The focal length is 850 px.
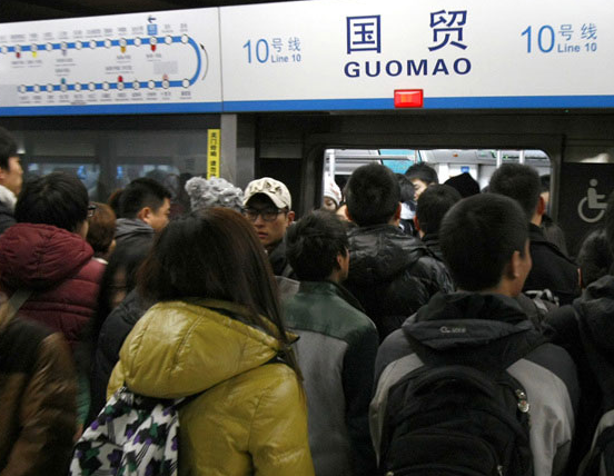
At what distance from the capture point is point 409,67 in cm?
343

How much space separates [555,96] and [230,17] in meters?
1.46

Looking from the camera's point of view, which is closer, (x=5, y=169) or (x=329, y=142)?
(x=5, y=169)

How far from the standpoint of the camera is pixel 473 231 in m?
1.51

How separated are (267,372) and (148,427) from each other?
0.74 ft

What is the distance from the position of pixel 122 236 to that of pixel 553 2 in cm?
177

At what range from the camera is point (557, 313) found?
163 cm

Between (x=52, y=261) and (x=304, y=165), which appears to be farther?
(x=304, y=165)

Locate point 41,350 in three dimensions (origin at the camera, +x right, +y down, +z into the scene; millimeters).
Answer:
(-537, 229, 1716)

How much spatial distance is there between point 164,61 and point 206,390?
2.73 m

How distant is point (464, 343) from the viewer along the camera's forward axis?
141 centimetres

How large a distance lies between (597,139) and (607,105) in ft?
1.07

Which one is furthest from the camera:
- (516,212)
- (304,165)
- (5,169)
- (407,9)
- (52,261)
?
(304,165)

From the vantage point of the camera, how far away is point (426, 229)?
119 inches

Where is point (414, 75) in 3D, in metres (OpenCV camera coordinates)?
(0.43, -0.65, 3.43)

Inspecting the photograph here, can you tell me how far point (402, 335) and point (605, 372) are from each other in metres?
0.37

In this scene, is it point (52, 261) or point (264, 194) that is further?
point (264, 194)

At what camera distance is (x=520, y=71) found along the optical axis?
324 centimetres

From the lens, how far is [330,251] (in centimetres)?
211

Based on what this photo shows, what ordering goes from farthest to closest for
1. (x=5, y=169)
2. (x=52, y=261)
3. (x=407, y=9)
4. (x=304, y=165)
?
(x=304, y=165)
(x=407, y=9)
(x=5, y=169)
(x=52, y=261)

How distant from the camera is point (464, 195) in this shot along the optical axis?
13.1 ft

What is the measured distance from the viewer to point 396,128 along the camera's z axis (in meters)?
3.79

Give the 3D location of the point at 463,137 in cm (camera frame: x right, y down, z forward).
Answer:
(67, -43, 363)
